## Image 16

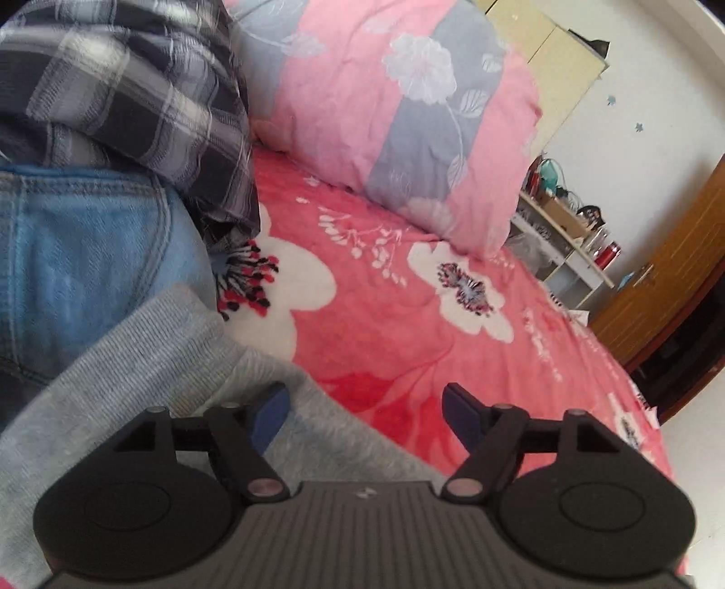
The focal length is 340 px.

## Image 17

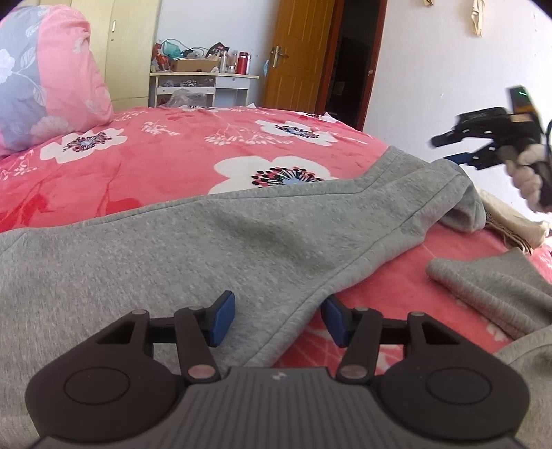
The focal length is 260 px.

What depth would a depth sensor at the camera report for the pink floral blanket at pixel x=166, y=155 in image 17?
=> ~385 mm
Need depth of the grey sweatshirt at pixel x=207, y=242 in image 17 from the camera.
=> ~184 mm
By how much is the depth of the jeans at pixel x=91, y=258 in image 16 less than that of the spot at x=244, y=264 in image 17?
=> 66 mm
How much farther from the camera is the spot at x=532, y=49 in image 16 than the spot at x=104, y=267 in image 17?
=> 1119 mm
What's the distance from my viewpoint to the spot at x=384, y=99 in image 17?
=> ~1678 mm
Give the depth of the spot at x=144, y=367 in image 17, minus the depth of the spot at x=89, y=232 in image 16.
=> -46 mm
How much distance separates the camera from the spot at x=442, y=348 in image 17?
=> ~62 mm
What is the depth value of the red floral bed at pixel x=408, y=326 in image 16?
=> ~366 mm
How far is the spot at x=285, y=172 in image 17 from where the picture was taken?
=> ~383 mm
